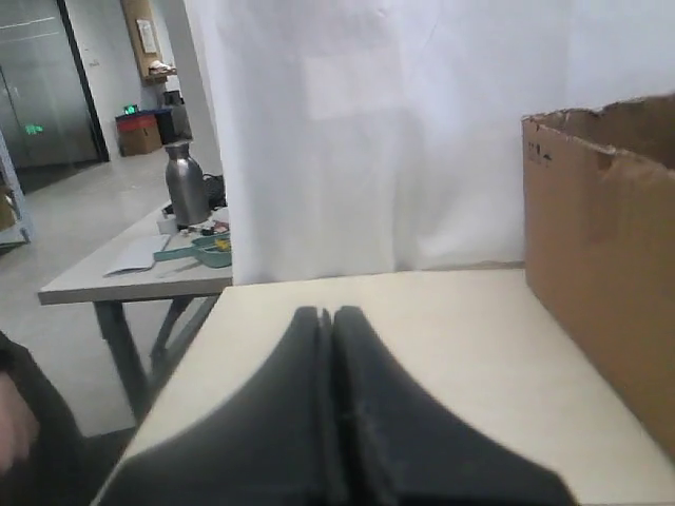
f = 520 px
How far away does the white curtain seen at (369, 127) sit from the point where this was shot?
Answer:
I'd say 60.8 cm.
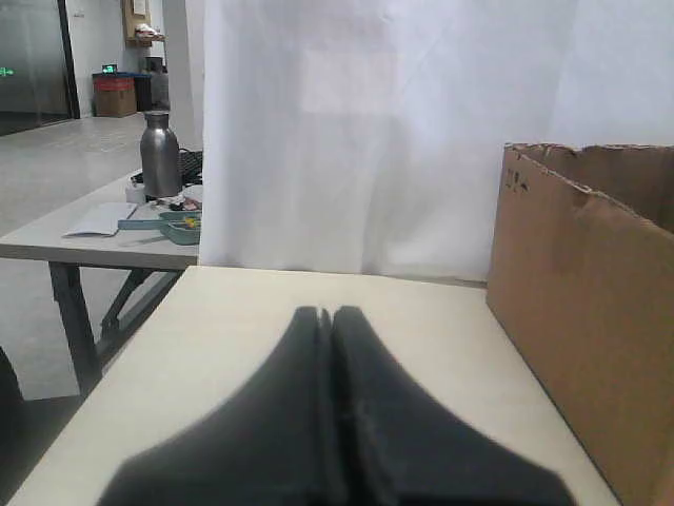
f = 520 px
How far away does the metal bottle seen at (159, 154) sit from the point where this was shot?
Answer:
I'd say 96.0 cm.
